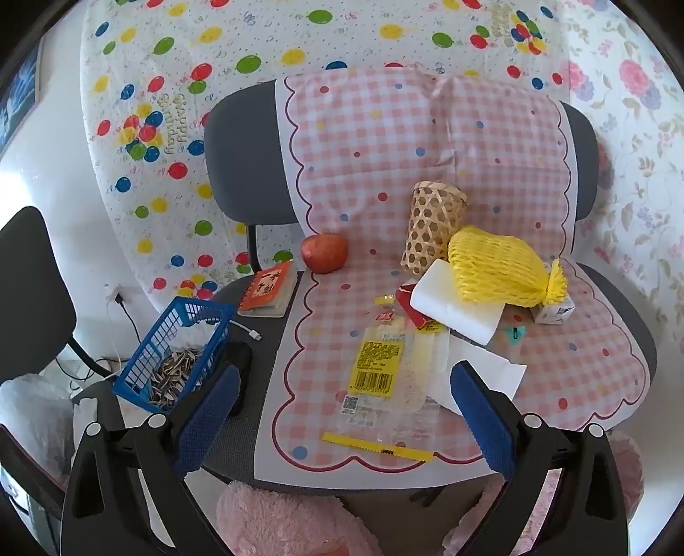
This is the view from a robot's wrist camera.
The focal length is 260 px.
[request] Give the depth of the red apple at (325, 252) relative to the camera. Report lengths in cm.
[reply] approximately 43.9 cm
[request] Checking: how far is the white foam block at (453, 308) from my camera right now? Report lengths in cm.
[reply] approximately 25.9 cm
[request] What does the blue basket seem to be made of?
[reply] The blue basket seems to be made of plastic.
[request] Compute the norm of the vector from the woven bamboo cup at (432, 227) to the white foam block at (453, 308). Report lengths in cm.
[reply] approximately 13.4 cm
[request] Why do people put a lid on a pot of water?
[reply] To make it boil faster
[request] So how far away from us is the orange notebook at (267, 291) in this picture? Report lengths in cm.
[reply] approximately 39.1 cm
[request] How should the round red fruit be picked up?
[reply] Grip it gently around its sides so that it doesn't bruise or roll away.
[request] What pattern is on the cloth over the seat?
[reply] It has a pink and white checked pattern with small colored dots.
